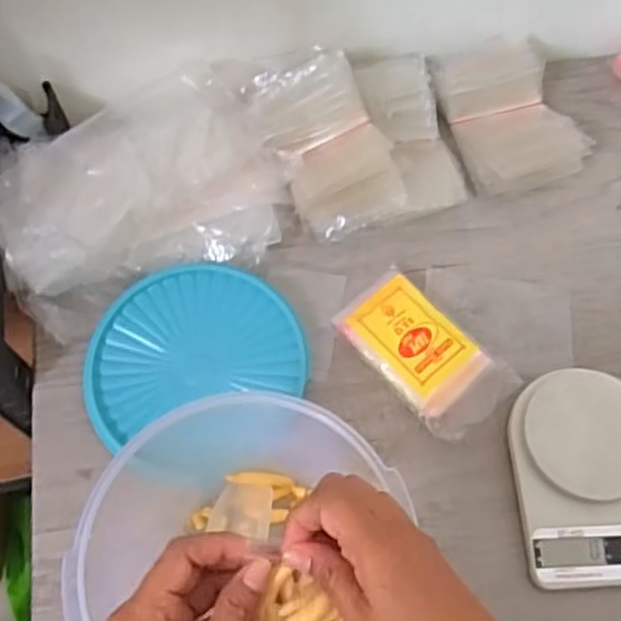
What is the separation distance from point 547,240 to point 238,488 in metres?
0.405

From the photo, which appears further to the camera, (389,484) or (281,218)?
(281,218)

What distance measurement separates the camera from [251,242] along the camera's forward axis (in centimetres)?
74.4

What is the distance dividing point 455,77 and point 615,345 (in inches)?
12.93

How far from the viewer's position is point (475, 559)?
64.1cm

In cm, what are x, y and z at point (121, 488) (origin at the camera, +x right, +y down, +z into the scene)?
(-16.8, 15.9, 66.6)

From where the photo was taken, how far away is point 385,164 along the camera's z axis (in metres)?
0.731

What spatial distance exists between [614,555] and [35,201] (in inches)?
23.55

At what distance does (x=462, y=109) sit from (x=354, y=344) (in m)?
0.303

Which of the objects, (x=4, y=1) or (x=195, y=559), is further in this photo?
(x=4, y=1)

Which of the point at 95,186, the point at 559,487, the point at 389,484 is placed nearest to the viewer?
the point at 389,484

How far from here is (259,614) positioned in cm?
39.3

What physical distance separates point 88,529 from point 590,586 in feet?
1.354

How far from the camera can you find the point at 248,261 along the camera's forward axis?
2.443 feet

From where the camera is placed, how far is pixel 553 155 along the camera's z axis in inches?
29.58

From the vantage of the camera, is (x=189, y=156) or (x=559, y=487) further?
(x=189, y=156)

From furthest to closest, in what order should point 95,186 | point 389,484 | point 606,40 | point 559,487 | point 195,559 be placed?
point 606,40, point 95,186, point 559,487, point 389,484, point 195,559

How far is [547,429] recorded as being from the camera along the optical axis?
0.652m

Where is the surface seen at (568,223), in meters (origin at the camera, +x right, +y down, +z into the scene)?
(0.274, -0.093, 0.781)

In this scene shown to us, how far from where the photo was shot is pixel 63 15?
0.731 meters

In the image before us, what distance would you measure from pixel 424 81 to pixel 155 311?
0.379 m

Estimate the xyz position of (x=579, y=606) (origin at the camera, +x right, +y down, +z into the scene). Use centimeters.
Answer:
(22.4, 24.7, 62.5)

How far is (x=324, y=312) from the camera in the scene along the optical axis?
0.741m
